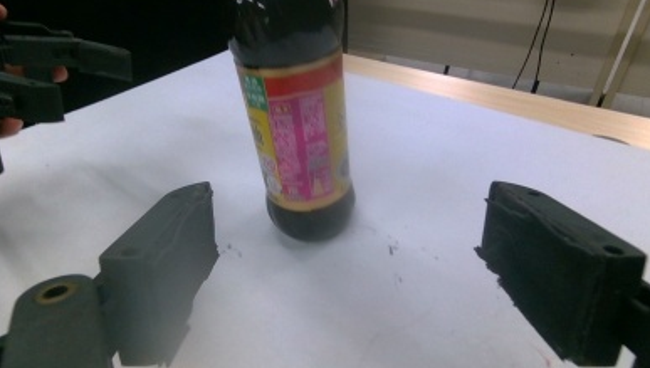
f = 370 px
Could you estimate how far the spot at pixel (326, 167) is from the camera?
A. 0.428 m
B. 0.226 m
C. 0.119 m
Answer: B
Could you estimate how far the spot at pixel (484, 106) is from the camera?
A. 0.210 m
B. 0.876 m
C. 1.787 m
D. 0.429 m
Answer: D
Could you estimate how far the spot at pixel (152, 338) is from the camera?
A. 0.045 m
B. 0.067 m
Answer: B
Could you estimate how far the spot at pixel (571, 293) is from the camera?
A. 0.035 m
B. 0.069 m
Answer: B
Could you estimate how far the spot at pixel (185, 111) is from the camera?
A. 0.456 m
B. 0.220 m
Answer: A
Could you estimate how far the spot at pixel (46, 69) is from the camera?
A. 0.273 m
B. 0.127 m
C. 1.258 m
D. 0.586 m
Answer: A
